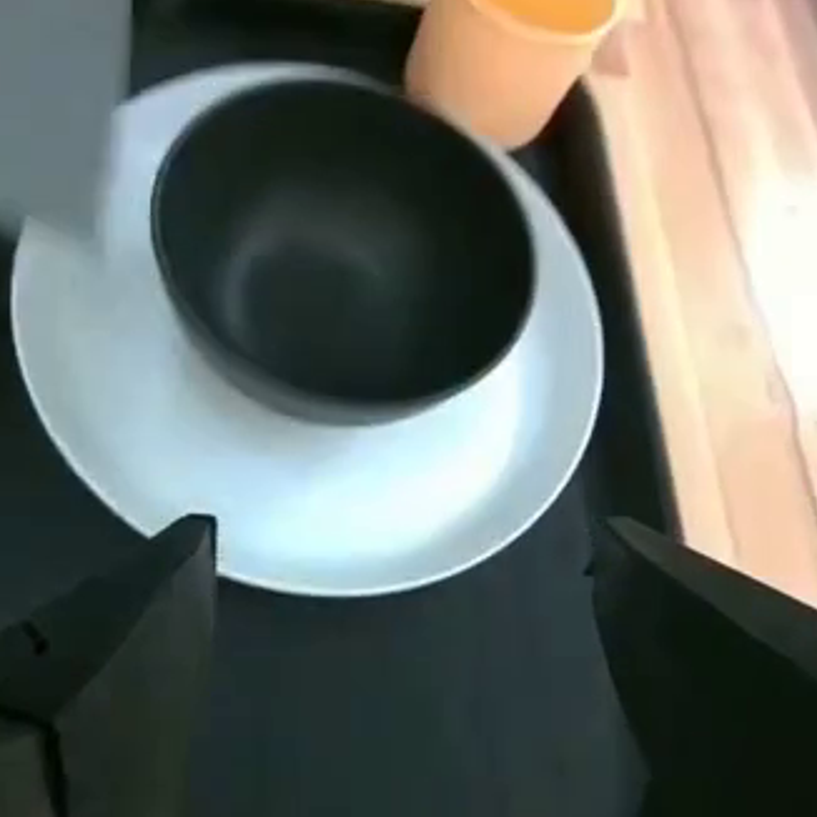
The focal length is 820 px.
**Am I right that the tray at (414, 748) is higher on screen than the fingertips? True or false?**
False.

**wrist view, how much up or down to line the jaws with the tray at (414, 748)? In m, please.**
Down 0.179 meters.

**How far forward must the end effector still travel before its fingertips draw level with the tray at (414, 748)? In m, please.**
0.164 meters.

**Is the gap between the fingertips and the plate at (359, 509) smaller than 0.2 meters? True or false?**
False.

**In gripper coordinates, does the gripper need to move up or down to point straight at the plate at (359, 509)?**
Down.

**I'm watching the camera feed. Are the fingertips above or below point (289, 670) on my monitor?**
Above.

